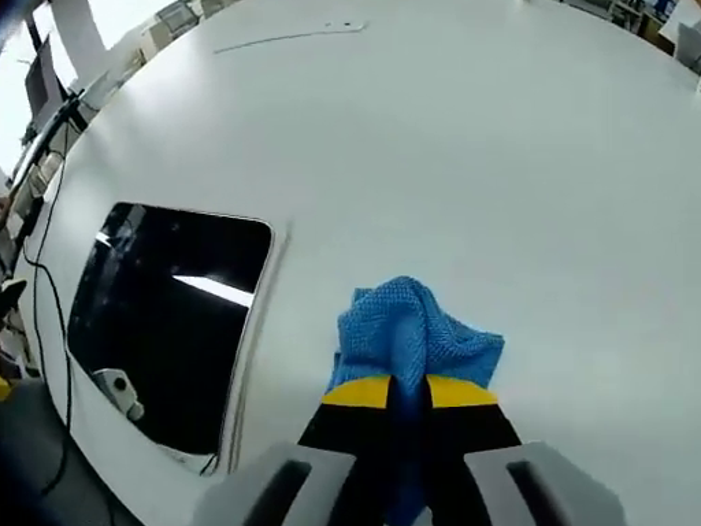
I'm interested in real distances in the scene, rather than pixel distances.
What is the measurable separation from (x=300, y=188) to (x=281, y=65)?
22.0 cm

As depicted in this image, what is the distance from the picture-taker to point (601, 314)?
115 mm

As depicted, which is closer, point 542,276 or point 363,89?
point 542,276

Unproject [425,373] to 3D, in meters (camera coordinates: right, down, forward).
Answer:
(0.028, 0.043, 0.104)

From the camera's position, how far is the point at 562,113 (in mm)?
188

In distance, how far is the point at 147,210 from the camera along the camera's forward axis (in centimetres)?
20.1

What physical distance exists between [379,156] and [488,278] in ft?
0.349

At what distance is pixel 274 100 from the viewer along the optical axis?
24.0 centimetres

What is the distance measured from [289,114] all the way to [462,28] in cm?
30.5

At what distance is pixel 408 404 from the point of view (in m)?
0.097

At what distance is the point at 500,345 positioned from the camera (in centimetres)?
10.4

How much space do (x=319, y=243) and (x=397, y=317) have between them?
0.069 metres

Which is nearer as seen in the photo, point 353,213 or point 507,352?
point 507,352

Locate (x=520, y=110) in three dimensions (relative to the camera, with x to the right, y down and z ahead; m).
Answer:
(0.145, -0.134, 0.193)

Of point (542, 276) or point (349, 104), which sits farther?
point (349, 104)

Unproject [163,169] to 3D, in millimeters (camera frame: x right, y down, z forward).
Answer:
(-186, -86, 227)

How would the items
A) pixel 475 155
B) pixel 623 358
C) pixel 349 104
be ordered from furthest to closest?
pixel 349 104 → pixel 475 155 → pixel 623 358

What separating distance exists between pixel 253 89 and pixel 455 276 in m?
0.281

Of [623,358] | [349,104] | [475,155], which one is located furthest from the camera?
[349,104]

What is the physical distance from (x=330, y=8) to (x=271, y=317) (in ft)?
1.832

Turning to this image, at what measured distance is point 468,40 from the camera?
0.876 ft

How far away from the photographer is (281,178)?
188mm

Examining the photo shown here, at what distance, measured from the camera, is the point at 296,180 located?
0.607 feet
